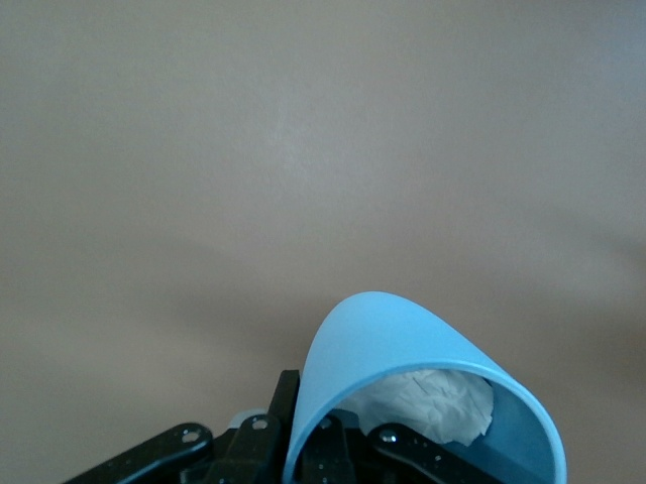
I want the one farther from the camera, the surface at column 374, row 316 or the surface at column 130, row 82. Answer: The surface at column 130, row 82.
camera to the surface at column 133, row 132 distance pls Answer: 30cm.
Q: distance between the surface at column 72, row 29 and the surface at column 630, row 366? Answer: 52cm.
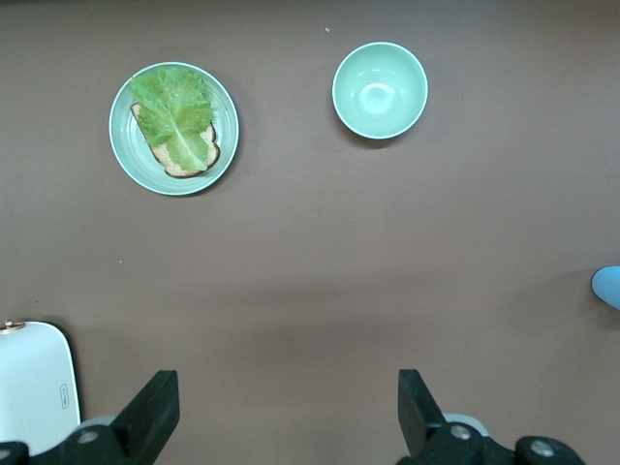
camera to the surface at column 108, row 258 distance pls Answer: 62cm.
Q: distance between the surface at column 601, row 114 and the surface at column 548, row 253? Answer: 23cm.
